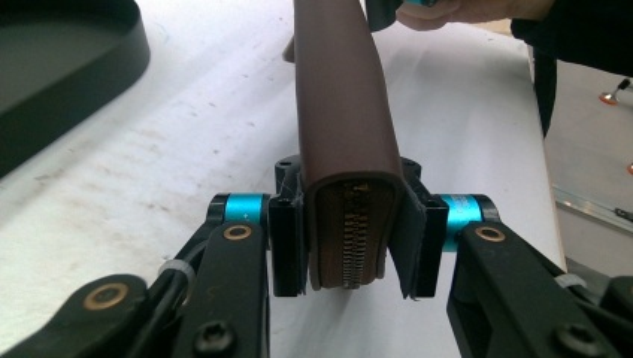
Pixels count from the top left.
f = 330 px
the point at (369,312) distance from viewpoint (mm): 142
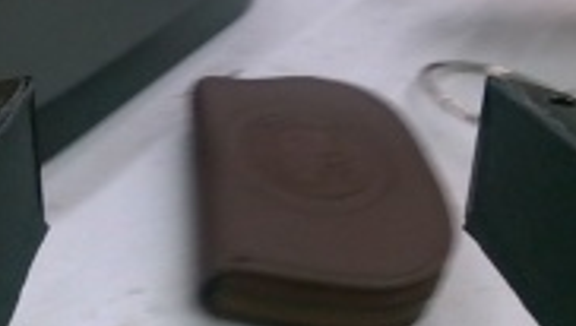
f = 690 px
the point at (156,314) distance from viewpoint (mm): 214
